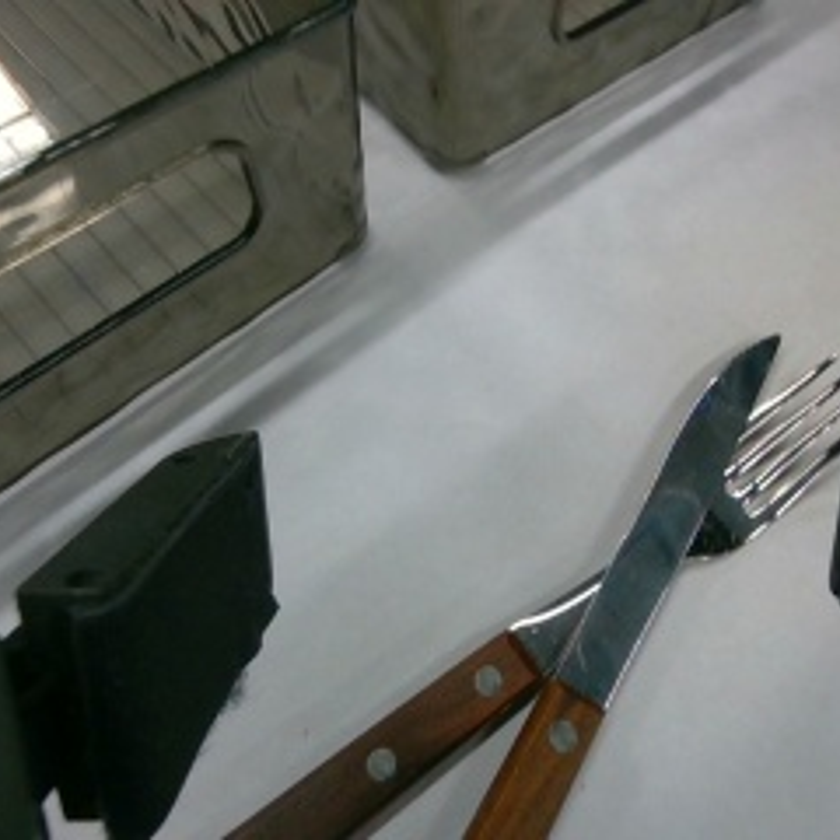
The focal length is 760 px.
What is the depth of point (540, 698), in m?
0.160
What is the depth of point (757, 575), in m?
0.181
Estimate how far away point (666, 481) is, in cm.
18.4
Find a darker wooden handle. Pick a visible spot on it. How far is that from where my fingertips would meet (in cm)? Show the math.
Where the fingertips would meet: at (557, 471), depth ≈ 11.4 cm
Darker wooden handle: at (484, 687), depth ≈ 16.1 cm
Ahead = object depth − fingertip depth = 16.1 − 11.4 = 4.7 cm
Right of the fingertips ≈ -1.1 cm
Down from the fingertips ≈ 4.9 cm
Straight-line distance = √(ahead² + right² + down²) = √(4.7² + (-1.1)² + 4.9²) = 6.9 cm
